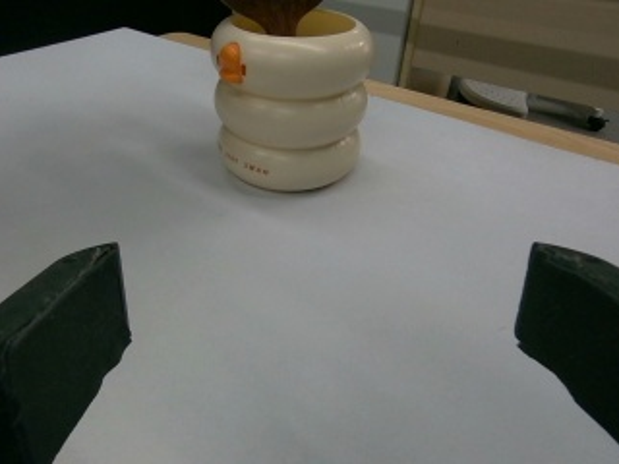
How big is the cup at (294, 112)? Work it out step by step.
Physical size ≈ 9.4 cm
Edges: (291, 36), (299, 191)
Apparent size = √((299 − 291)² + (191 − 36)²) = 155 px
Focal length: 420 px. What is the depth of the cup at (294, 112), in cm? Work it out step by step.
Distance = focal length × physical size / apparent size = 420 × 9.4 / 155 = 25.5 cm
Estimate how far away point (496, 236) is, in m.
0.259
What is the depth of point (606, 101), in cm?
114.2
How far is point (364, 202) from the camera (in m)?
0.285
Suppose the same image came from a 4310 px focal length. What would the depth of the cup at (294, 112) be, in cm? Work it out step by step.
Distance = focal length × physical size / apparent size = 4310 × 9.4 / 155 = 261.4 cm
